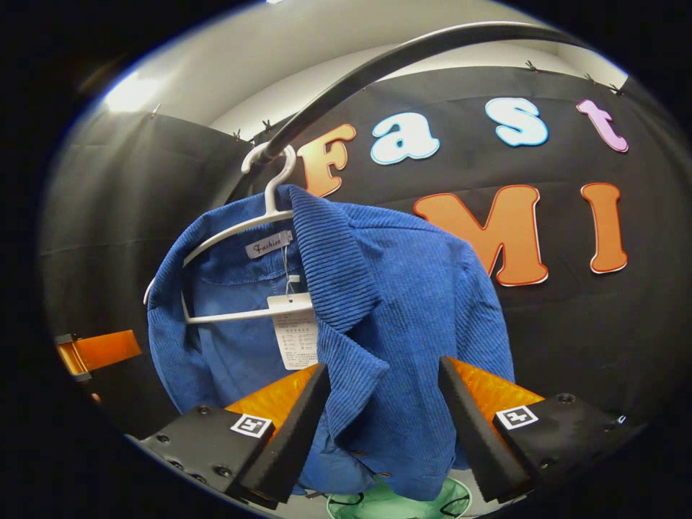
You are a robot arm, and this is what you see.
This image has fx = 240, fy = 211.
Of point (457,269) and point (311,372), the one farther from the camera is point (457,269).
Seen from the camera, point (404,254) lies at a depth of 19.0 centimeters.
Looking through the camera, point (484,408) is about 6.8 centimeters away.
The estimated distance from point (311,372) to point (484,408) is 10.5 centimeters.
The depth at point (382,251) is 19.7 centimeters.
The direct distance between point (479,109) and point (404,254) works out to 75.9 centimeters.
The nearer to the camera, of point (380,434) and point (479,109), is point (380,434).
